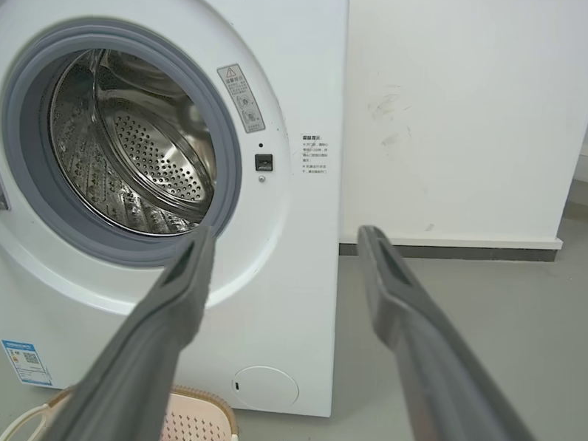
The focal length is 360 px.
[INFO] additional distance the machine near x=142, y=175 beyond the spot at pixel x=309, y=317: 26.8 cm
[INFO] additional distance the spot at pixel x=581, y=85 beyond the spot at pixel x=210, y=50: 51.1 cm
[INFO] additional distance the spot at pixel x=337, y=349 beyond the spot at pixel x=94, y=239: 26.6 cm
[INFO] the spot at pixel x=5, y=320 distance to camera: 61.4 cm
[INFO] lens-to-spot at pixel x=240, y=349 distance: 58.6 cm
[INFO] the machine near x=142, y=175 → the spot at pixel x=309, y=317 length: 51.7 cm
